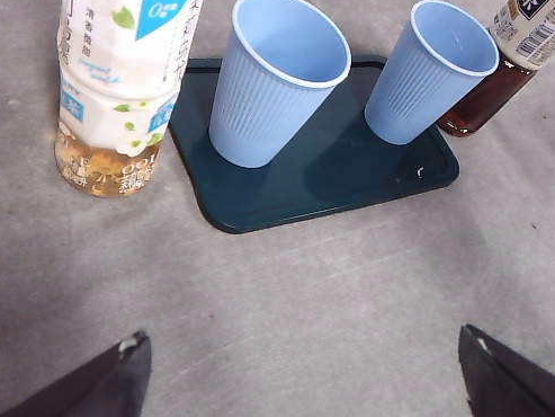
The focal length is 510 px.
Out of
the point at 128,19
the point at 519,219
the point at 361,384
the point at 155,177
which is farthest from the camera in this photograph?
the point at 519,219

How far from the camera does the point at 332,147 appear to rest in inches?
17.64

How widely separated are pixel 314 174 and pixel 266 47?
108mm

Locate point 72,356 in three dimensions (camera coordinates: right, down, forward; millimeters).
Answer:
(-114, 83, 293)

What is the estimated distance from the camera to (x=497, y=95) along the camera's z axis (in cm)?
48.5

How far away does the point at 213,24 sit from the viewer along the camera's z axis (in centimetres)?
47.9

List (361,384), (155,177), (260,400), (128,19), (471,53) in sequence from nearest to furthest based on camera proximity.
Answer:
(128,19)
(260,400)
(361,384)
(155,177)
(471,53)

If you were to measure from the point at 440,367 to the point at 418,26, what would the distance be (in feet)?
0.909

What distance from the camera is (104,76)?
0.843 ft

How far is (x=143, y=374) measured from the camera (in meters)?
0.119

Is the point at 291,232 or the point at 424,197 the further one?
the point at 424,197

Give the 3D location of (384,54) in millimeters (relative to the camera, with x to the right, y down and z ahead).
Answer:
(117, -168, 557)

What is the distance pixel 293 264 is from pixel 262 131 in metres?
0.099

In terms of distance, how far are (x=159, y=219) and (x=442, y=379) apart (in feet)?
0.775

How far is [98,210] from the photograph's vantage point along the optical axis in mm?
343

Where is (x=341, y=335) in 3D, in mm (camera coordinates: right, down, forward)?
(46, 90, 360)

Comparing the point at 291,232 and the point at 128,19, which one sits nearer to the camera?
the point at 128,19

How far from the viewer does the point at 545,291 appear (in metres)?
0.461

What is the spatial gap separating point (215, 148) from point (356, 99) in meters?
0.169

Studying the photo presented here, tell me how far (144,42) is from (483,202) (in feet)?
1.217

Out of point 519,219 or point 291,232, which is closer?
point 291,232

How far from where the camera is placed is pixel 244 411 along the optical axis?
31.0cm

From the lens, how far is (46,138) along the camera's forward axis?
0.357m
